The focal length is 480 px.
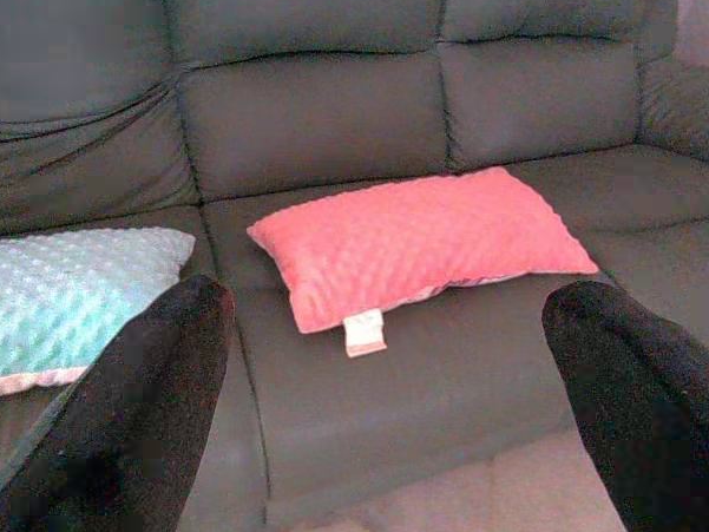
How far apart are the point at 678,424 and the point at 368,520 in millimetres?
861

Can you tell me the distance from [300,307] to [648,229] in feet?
2.126

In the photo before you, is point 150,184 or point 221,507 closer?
point 221,507

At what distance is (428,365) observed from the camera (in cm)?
56.9

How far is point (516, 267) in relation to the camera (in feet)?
2.096

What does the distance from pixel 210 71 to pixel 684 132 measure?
101.5 centimetres

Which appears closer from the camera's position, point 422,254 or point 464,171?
point 422,254

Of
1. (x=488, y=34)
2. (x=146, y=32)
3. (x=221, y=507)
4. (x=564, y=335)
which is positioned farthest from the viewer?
(x=488, y=34)

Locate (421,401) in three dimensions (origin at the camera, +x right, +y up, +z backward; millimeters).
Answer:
(78, -159, -559)

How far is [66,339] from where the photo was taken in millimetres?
449

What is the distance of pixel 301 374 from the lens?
0.535m

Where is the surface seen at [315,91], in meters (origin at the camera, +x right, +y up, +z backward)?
(-0.072, 0.323, -0.891)

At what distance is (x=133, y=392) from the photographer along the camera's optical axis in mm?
62

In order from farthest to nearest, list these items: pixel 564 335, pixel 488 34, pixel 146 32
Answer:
1. pixel 488 34
2. pixel 146 32
3. pixel 564 335

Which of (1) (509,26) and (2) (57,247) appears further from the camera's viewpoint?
(1) (509,26)

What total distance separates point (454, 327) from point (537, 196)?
254 millimetres

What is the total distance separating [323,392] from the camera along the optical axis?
1.740ft

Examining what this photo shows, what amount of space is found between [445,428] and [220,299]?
1.769ft

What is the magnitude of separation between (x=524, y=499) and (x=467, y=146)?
2.262 ft

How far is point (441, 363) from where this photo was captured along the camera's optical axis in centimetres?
57.4

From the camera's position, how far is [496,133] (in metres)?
1.022

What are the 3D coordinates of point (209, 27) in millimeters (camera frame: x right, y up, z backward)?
(-248, 407, -818)

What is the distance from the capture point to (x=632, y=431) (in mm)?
72
